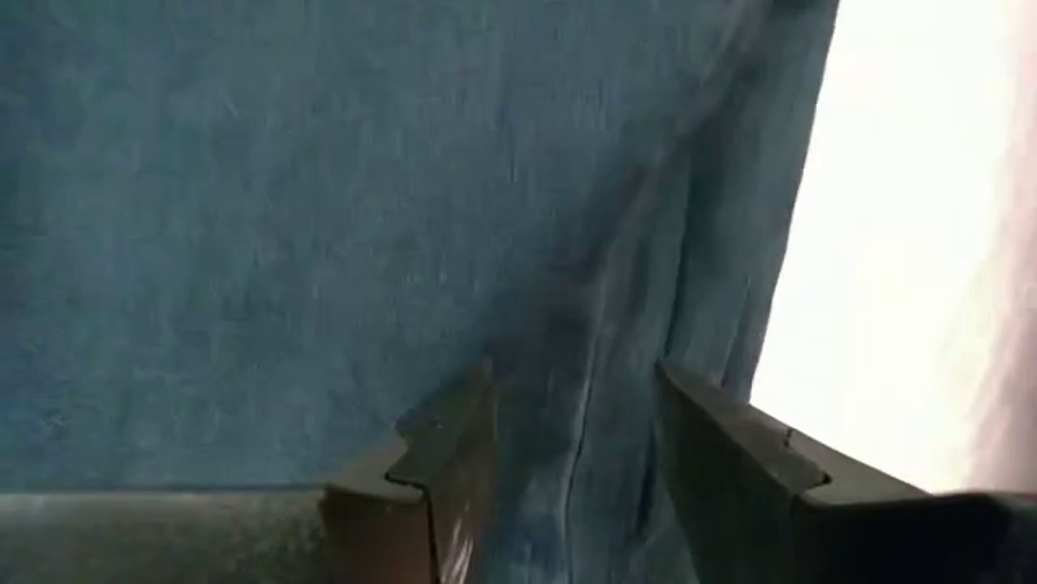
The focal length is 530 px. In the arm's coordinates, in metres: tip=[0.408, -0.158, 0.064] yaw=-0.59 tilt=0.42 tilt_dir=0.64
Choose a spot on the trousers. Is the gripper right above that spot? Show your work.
Trousers: at (571, 382)
Where the gripper would land: (550, 372)
Offset right in the image ≈ 0.005 m
Offset up in the image ≈ -0.002 m
Image right, in the arm's axes = (cos(yaw), sin(yaw)) = (cos(-0.59), sin(-0.59)) = (0.831, -0.556)
Image up, in the arm's axes = (-sin(yaw), cos(yaw)) = (0.556, 0.831)
Move = offset right × image right + offset up × image up = 0.005 × (0.831, -0.556) + (-0.002) × (0.556, 0.831) = (0.003, -0.004) m
Target = tip + move = (0.408, -0.158) + (0.003, -0.004) = (0.411, -0.162) m
Length of the move = √(0.003² + (-0.004)²) = 0.005 m
Lined up (within 0.02 m)? 0.005 < 0.02, so yes
